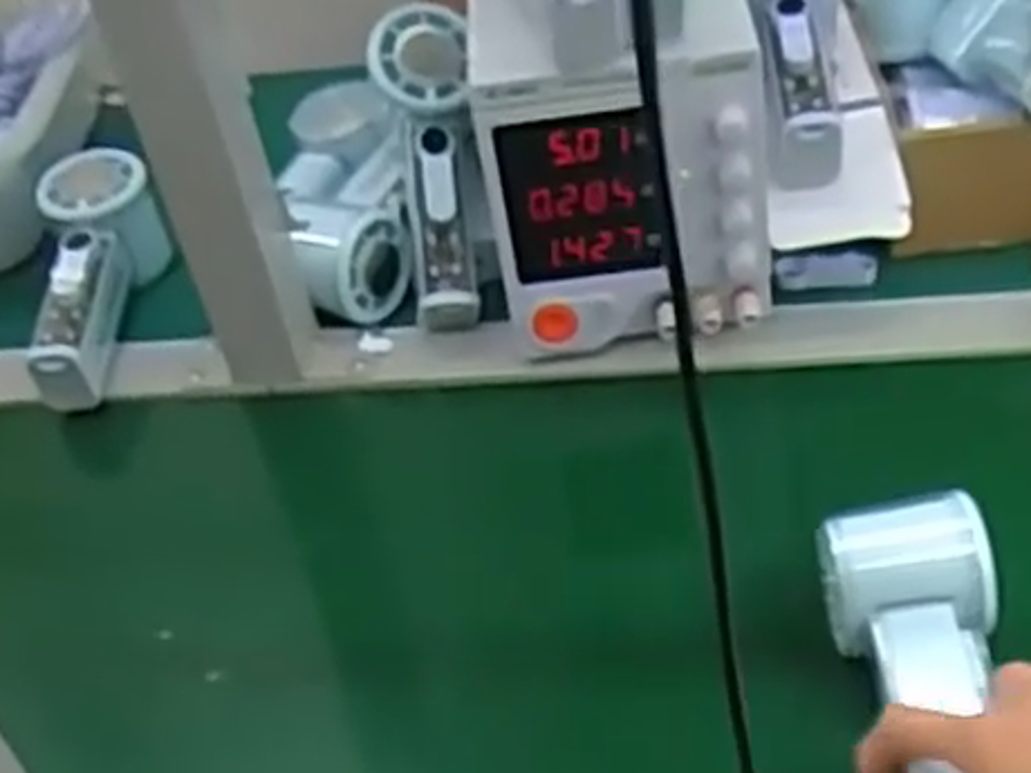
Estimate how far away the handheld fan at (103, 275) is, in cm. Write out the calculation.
Endpoints: (108, 146), (95, 410)
True size ~ 13.8 cm
Size in the image = sqrt((108 - 95)**2 + (410 - 146)**2) = 264 px
Focal length ~ 1490 px
Distance = focal length * true size / size in the image = 1490 * 13.8 / 264 = 77.9 cm
